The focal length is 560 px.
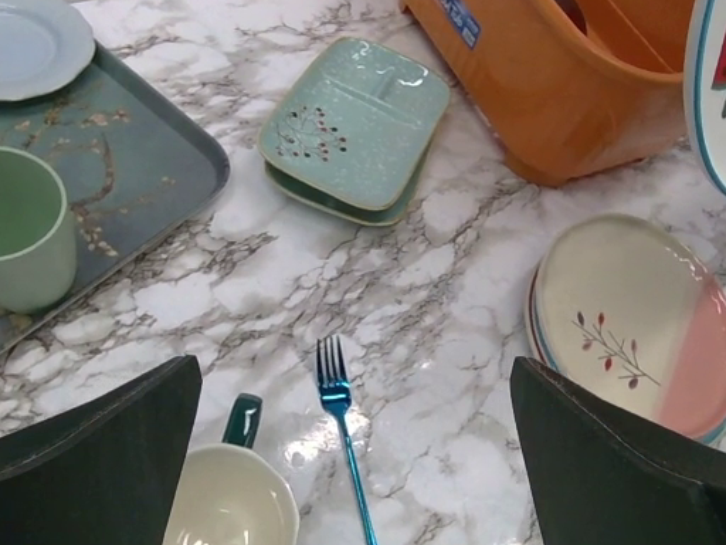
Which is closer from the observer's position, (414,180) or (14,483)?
(14,483)

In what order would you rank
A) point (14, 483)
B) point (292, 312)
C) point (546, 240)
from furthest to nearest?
1. point (546, 240)
2. point (292, 312)
3. point (14, 483)

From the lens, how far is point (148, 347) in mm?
414

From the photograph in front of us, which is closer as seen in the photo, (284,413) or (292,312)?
(284,413)

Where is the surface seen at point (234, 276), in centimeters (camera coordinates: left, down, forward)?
(10.5, 0.3, 45.9)

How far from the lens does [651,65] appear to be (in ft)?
2.189

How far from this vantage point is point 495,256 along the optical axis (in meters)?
0.531

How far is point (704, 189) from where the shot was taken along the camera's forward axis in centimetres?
65.7

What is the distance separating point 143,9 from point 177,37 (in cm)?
5.1

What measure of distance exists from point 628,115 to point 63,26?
0.518 m

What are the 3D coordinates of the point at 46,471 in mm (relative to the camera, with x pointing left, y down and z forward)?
(47, 30, 82)

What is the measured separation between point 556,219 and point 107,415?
0.541 meters

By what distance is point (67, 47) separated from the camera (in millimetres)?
514

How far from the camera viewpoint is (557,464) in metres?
0.110

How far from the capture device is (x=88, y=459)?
9.4 centimetres

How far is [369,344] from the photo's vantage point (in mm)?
455

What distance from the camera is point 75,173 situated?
1.532 feet

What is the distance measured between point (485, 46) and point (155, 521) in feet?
1.771

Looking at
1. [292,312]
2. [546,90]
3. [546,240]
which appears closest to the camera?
[292,312]

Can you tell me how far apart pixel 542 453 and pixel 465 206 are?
0.450 meters

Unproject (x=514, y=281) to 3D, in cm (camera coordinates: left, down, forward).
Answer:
(-14.3, 0.9, 52.2)

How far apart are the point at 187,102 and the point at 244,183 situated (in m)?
0.107

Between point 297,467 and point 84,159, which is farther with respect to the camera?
point 84,159
